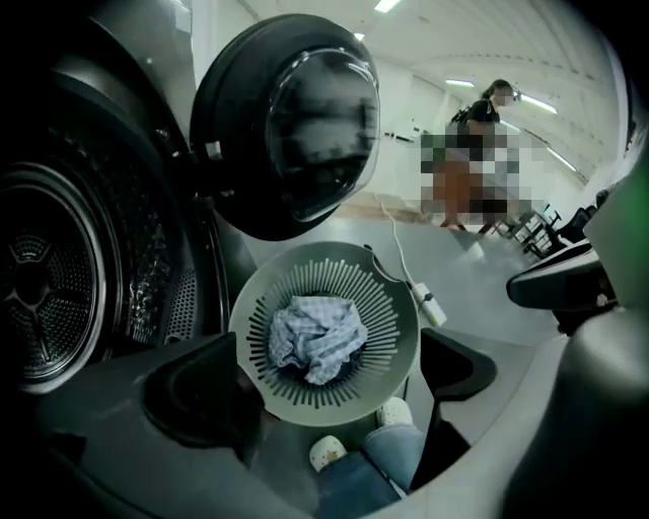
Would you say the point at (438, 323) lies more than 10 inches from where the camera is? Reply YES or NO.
YES
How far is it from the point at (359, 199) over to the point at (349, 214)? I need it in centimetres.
29.8 centimetres
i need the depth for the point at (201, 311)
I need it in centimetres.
20.5 centimetres
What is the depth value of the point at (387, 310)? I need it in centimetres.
35.8 centimetres
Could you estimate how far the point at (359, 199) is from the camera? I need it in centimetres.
122.1 centimetres
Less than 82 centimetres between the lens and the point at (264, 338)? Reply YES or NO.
YES
